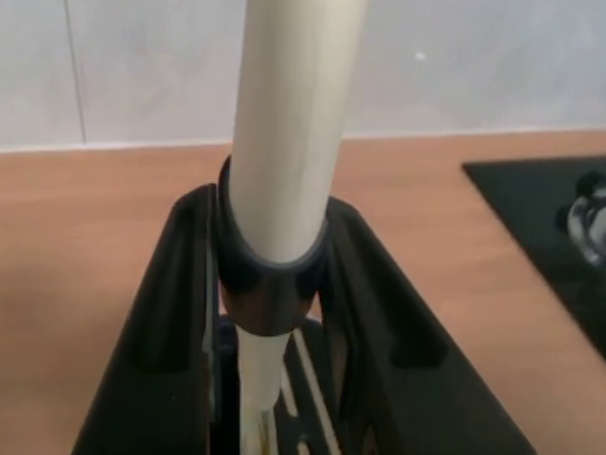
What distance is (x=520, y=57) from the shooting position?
731 mm

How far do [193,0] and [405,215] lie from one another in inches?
13.10

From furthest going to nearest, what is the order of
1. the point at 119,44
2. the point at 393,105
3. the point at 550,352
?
the point at 393,105 > the point at 119,44 > the point at 550,352

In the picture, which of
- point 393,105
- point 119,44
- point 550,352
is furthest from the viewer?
point 393,105

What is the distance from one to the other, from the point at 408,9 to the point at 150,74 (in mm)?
316

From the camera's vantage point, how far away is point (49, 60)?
1.929 feet

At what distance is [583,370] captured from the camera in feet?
1.56

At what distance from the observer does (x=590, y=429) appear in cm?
42.7

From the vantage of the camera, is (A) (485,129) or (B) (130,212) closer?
(B) (130,212)

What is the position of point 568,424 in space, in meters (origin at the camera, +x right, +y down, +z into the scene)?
(0.195, 0.146, 0.426)

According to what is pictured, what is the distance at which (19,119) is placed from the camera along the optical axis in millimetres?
629

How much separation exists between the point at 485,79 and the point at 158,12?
43.3 cm

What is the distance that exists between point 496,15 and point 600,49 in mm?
155

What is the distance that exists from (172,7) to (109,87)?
0.12 meters

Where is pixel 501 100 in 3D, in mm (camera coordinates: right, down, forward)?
(269, -174, 785)

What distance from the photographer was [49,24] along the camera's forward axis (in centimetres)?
56.1

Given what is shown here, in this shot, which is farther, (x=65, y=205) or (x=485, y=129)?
(x=485, y=129)

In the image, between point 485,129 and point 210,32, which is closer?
point 210,32

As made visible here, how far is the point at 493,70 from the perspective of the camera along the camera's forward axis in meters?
0.75

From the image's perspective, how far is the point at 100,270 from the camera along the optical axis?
0.53 m

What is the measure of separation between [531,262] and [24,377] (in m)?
0.48

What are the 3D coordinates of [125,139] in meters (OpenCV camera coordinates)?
(-0.235, -0.118, 0.696)

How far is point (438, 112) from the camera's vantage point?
30.37 inches
